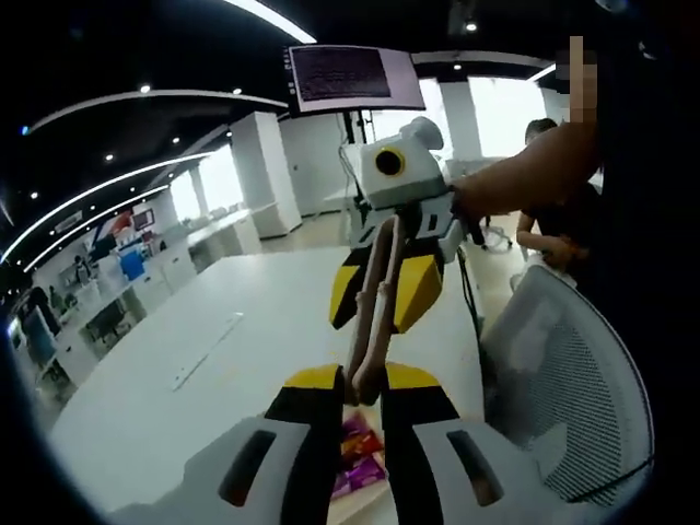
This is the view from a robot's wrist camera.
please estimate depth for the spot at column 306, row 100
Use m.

I'd say 0.653 m.

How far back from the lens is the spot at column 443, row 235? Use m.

0.153 m.

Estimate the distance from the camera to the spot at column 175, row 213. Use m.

I'd say 4.433 m.

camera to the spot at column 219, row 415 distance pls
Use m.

That's 0.286 m.

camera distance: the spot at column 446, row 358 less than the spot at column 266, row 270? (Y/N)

Y

